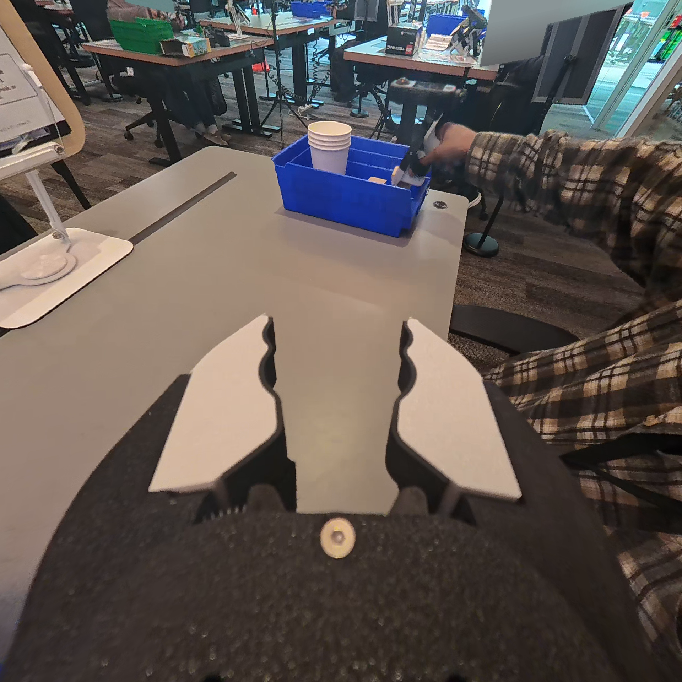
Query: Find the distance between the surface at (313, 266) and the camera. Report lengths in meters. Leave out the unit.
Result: 0.52
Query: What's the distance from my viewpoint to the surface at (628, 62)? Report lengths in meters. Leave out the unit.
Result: 3.42
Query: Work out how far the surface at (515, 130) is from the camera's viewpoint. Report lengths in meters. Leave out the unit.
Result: 1.67
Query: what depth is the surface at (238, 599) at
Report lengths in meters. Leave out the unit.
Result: 0.04
